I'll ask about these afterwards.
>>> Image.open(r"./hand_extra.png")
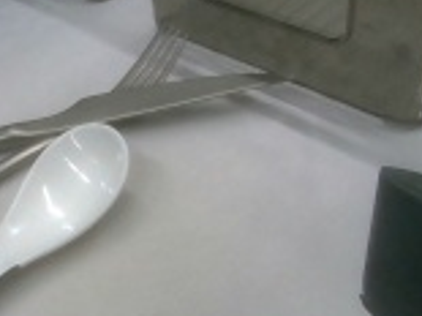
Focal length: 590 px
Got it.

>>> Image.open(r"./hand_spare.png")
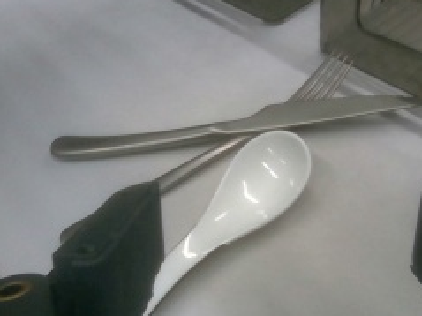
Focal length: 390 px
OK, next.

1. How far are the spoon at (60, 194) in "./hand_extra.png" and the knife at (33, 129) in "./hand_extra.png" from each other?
4.7 cm
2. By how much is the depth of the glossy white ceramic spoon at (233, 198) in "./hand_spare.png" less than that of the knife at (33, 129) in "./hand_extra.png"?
6.5 cm
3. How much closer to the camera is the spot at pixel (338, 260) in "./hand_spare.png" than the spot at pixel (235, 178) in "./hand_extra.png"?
7.5 cm
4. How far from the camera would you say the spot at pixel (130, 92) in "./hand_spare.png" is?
28.4 cm
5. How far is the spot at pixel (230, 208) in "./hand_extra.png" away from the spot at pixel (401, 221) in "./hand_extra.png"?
14.2 cm
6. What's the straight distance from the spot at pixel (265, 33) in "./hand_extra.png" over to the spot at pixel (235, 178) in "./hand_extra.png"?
7.2 cm
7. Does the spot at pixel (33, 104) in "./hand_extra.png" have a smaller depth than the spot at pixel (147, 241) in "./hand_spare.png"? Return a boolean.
false
